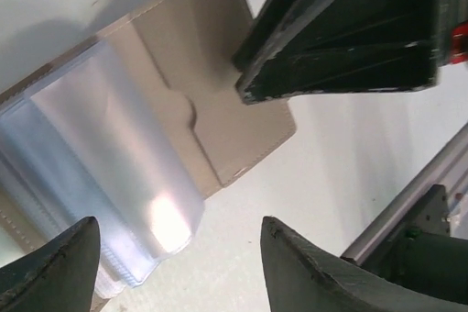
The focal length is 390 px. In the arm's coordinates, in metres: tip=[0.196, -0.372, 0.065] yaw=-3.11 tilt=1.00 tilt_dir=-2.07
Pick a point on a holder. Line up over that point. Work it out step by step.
Holder: at (196, 60)
Going straight down, the gripper lands at: (135, 216)
Error right in the picture ≈ 0.037 m
Error up in the picture ≈ 0.073 m
Picture right, in the arm's axes = (cos(yaw), sin(yaw)) = (cos(-3.11), sin(-3.11)) = (-1.000, -0.032)
Picture up, in the arm's axes = (-sin(yaw), cos(yaw)) = (0.032, -1.000)
Move = error right × picture right + error up × picture up = 0.037 × (-1.000, -0.032) + 0.073 × (0.032, -1.000) = (-0.035, -0.074) m
Goal = tip + move = (0.196, -0.372) + (-0.035, -0.074) = (0.161, -0.446) m
Length of the move = √((-0.035)² + (-0.074)²) = 0.082 m
Lined up before the move (within 0.02 m)? 0.082 ≥ 0.02, so no
